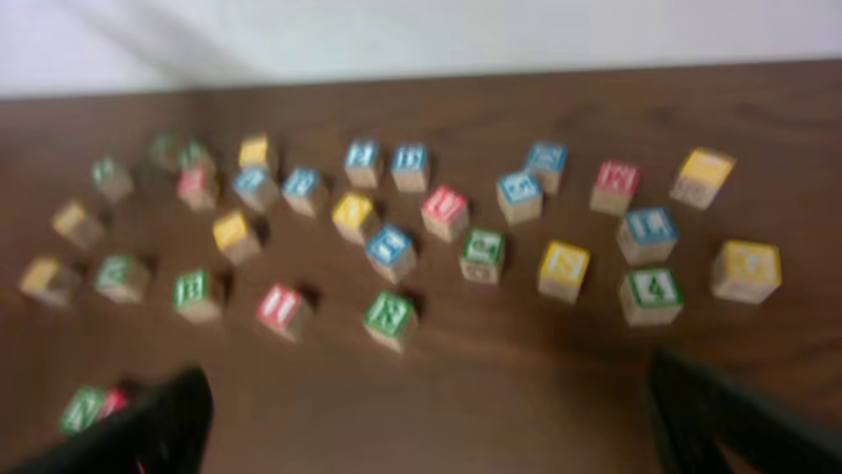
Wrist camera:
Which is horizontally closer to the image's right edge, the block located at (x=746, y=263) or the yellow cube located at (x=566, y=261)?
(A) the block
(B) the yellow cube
(A) the block
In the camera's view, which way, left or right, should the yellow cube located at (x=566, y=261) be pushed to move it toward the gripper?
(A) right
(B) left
(B) left
